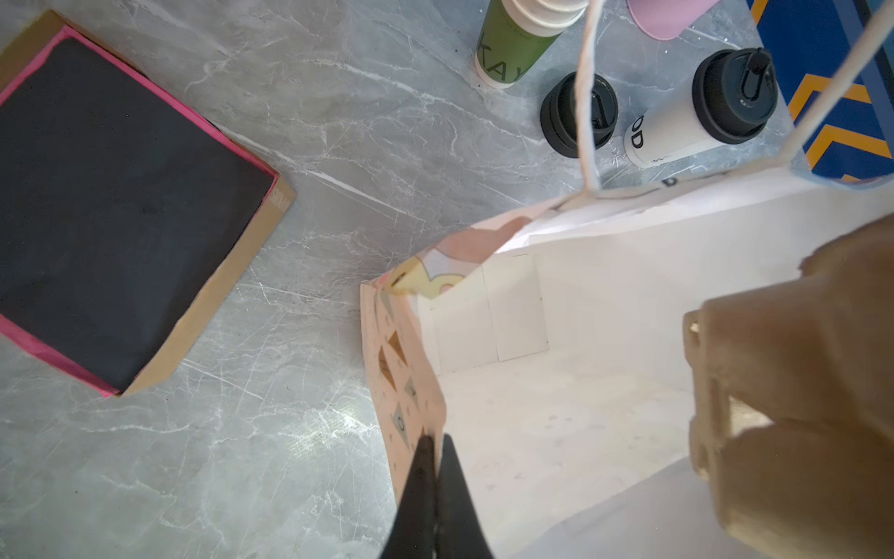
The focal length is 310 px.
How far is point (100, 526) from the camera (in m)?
0.277
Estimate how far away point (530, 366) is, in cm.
32.1
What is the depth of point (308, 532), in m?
0.313
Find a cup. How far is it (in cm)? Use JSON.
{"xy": [718, 109], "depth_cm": 30.8}
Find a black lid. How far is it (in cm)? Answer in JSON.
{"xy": [734, 84], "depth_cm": 30.5}
